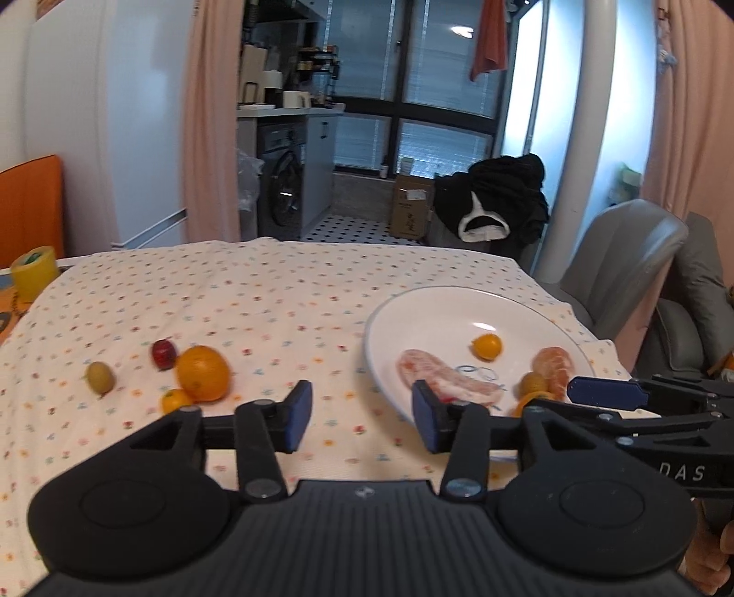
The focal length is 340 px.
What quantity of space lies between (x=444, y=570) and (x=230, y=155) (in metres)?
1.313

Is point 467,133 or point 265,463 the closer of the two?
point 265,463

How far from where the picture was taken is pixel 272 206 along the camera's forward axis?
1.693 m

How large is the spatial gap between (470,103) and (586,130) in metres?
1.627

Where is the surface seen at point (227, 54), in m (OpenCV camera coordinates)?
(-0.473, -0.875, 0.872)

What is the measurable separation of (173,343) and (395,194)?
2314 millimetres

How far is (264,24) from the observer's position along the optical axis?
182.4 cm

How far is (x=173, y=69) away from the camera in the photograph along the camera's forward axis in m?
0.740

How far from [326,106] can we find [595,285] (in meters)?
2.231

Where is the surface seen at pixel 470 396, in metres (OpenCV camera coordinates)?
(0.079, 0.066, 0.240)

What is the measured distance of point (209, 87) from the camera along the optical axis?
0.882 m

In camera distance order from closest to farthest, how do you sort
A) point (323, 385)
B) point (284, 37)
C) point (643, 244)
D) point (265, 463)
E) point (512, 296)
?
point (265, 463), point (323, 385), point (512, 296), point (643, 244), point (284, 37)

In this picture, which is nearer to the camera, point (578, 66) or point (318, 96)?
point (578, 66)

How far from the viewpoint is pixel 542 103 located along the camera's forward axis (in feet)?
4.583

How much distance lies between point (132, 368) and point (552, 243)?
4.383 ft

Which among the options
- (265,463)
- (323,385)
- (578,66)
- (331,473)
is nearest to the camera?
(265,463)

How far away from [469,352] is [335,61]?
271.2 cm

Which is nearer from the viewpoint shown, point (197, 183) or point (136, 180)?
point (136, 180)

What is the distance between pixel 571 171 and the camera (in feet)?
3.347

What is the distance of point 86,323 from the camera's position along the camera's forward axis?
0.282 metres

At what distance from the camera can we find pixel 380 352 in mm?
265

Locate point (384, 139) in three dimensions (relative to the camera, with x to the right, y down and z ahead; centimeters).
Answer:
(16.3, -136.4, 254.4)

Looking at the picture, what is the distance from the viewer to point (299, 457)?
0.208 metres
